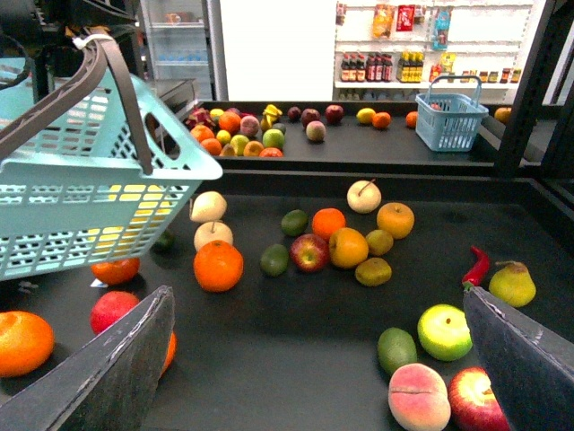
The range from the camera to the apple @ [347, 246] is 73 cm.
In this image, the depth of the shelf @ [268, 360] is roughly 57 cm.
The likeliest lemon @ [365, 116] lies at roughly 160 cm from the camera.
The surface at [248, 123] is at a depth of 144 cm.
